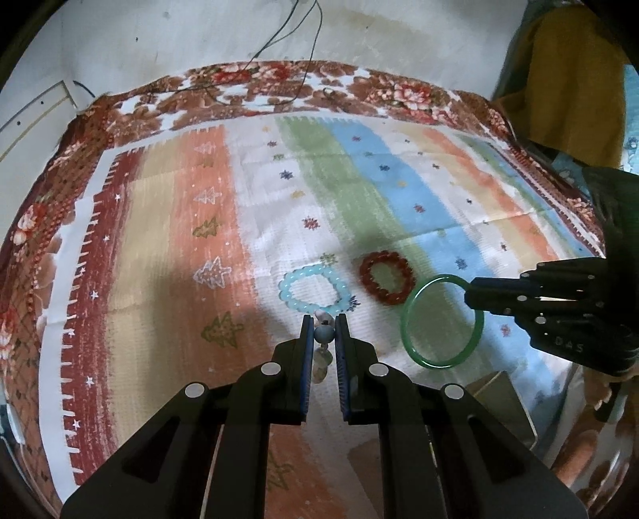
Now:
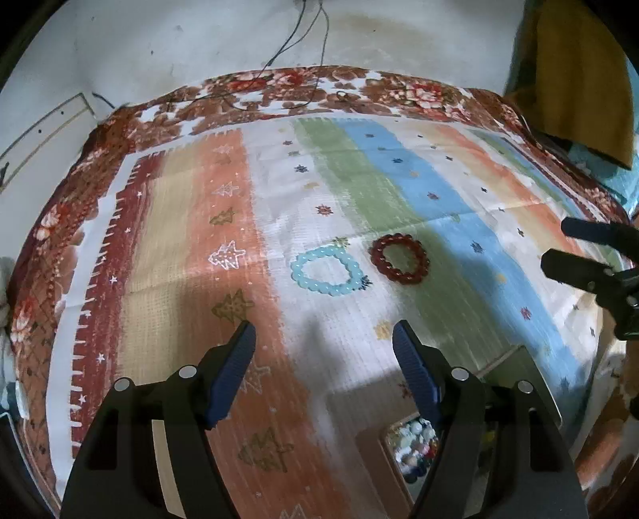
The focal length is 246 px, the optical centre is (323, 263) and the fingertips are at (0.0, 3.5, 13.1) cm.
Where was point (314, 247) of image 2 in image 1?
[301, 265]
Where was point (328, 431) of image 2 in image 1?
[323, 450]
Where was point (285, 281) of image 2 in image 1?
[273, 302]
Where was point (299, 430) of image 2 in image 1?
[296, 451]
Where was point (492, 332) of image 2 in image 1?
[474, 351]
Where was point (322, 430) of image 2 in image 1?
[317, 449]
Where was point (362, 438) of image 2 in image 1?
[354, 455]
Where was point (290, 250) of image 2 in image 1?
[277, 268]
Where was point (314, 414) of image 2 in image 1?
[309, 435]
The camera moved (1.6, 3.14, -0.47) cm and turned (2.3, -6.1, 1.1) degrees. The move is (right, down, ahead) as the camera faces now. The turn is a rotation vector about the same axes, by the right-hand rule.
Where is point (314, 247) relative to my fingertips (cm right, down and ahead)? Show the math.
In image 1: (301, 265)
Lens distortion: small
Without the rotation = (301, 265) rotated by (-2.3, 6.1, -1.1) degrees = (327, 275)
Parallax in y = 275 − 247 = 28 px
Pixels from centre = 275 − 263 = 12 px
Depth = (focal length × move down − pixels from centre × move ahead) ÷ parallax = (246 × 3.14 − 12 × (-0.47)) ÷ 28 = (772.44 − (-5.64)) ÷ 28 = 778.08 ÷ 28 = 27.8 cm
Right of the camera = (x − centre x) × depth ÷ focal length = (314 − 323) × 27.8 ÷ 246 = -1.0 cm
Down from the camera = (y − centre y) × depth ÷ focal length = (247 − 263) × 27.8 ÷ 246 = -1.8 cm
From the fingertips = (right, down, depth) − fingertips = (-1.0, -1.8, 27.8) − (0.0, 3.5, 13.1) = (-1.0, -5.3, 14.7) cm
Would closing now pinch that exact spot? no
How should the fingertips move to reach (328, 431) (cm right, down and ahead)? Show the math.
In image 1: (323, 450)
Lens distortion: too large to triangulate
Estimated depth ≈ 15.8 cm
Right of the camera ≈ 0.3 cm
Down from the camera ≈ 13.0 cm
From the fingertips = (right, down, depth) − fingertips = (0.3, 13.0, 15.8) − (0.0, 3.5, 13.1) = (0.3, 9.5, 2.7) cm
Would closing now pinch that exact spot? no
